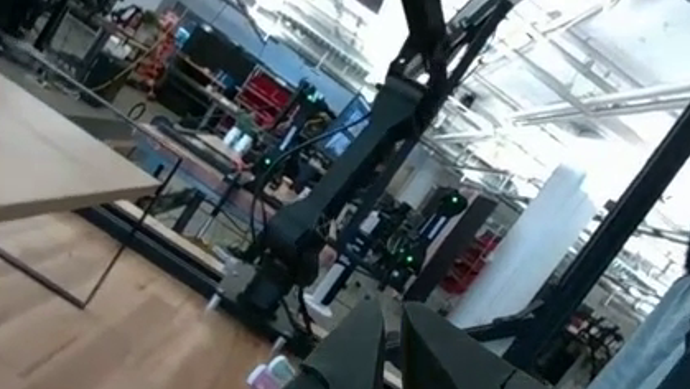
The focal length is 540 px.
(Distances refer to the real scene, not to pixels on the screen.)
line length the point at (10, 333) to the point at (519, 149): 4.533 m
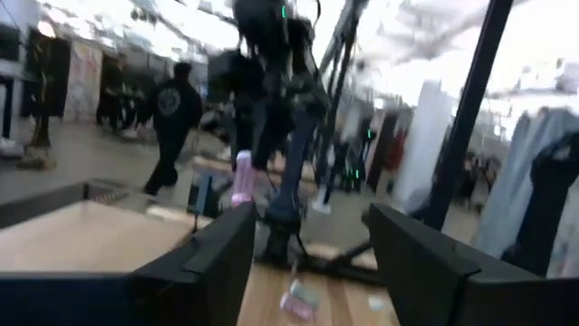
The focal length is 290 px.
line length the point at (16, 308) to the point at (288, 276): 0.701 m
